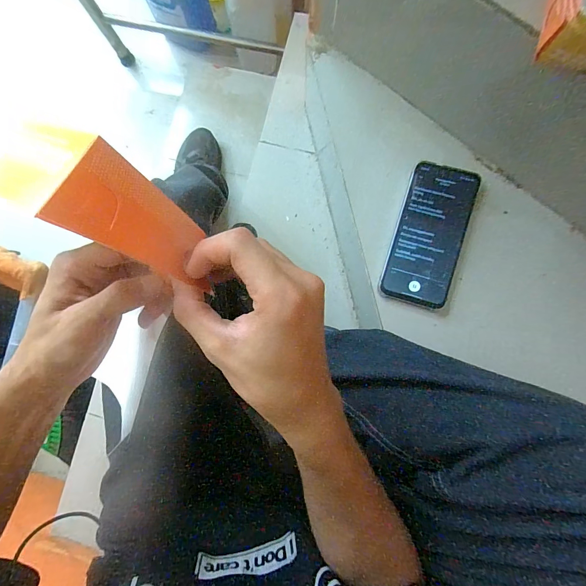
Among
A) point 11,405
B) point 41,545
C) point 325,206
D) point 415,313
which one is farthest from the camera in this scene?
point 41,545

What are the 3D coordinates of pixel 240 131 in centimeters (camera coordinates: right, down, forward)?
(-12.5, -37.8, 79.9)

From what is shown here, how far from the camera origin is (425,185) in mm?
413

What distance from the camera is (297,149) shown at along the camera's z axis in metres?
0.589

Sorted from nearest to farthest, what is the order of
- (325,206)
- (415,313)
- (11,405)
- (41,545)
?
1. (11,405)
2. (415,313)
3. (325,206)
4. (41,545)

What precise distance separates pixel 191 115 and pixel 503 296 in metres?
0.750

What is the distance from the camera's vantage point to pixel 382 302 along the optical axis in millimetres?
407

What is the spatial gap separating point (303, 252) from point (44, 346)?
16.49 inches

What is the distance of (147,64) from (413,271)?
1.311m

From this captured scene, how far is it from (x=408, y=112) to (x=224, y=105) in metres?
0.510

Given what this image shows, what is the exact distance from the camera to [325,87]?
45.3 cm

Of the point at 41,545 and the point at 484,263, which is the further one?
the point at 41,545

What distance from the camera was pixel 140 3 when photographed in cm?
114.6

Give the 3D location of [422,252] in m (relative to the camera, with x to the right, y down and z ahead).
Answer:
(0.147, -0.047, 0.405)

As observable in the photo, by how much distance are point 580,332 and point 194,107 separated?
0.833 m

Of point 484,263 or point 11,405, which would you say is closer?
point 11,405

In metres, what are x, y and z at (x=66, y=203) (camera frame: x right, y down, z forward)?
(-0.094, -0.037, 0.135)

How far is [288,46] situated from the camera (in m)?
0.615

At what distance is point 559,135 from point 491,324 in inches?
8.13

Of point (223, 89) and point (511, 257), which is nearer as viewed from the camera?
point (511, 257)

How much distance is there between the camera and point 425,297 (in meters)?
0.402

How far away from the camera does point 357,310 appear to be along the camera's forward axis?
0.556 meters

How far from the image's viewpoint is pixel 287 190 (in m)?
0.584
